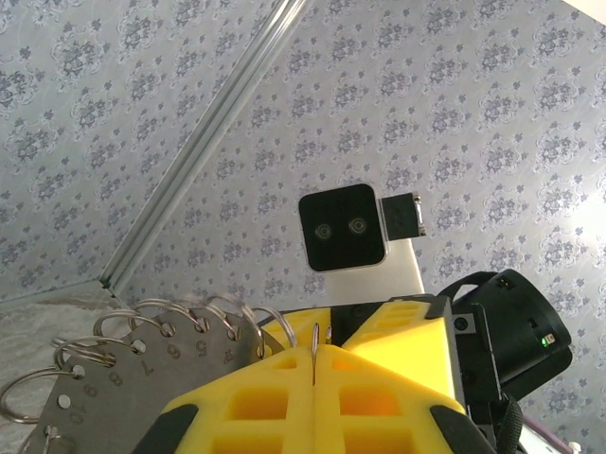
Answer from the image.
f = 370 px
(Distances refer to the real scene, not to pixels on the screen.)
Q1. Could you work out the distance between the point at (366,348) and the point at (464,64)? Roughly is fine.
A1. approximately 68 cm

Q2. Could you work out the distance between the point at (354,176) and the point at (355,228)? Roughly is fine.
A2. approximately 53 cm

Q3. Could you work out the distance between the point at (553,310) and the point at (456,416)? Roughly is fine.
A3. approximately 20 cm

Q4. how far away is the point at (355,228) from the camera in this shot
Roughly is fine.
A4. approximately 19 cm

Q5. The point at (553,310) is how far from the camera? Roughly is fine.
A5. approximately 22 cm

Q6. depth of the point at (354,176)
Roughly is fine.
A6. approximately 71 cm

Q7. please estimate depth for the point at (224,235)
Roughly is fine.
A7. approximately 79 cm

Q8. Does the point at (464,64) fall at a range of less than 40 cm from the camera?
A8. no

